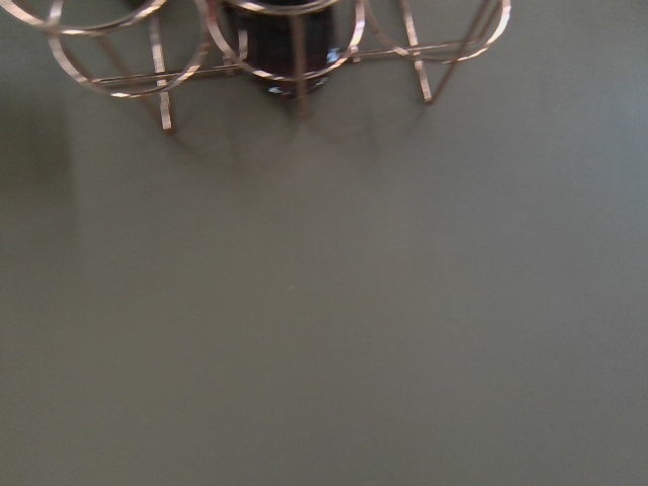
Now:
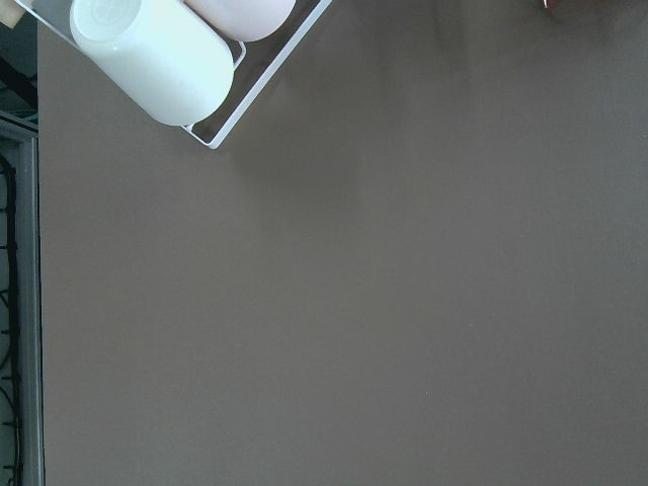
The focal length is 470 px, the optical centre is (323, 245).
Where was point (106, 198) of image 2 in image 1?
out of view
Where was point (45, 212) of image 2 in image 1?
out of view
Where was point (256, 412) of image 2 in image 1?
out of view
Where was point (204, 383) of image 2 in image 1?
out of view
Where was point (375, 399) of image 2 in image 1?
out of view
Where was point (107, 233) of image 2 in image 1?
out of view
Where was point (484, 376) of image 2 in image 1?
out of view
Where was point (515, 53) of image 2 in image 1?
[247, 147]
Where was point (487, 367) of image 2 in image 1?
out of view
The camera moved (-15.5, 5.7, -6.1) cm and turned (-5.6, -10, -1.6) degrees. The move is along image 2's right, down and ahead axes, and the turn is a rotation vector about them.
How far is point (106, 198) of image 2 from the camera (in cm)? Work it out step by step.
Same point in image 1: out of view, so can't triangulate
Depth: about 43.9 cm
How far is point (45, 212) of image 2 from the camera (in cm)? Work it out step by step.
Same point in image 1: out of view, so can't triangulate
Depth: about 44.8 cm
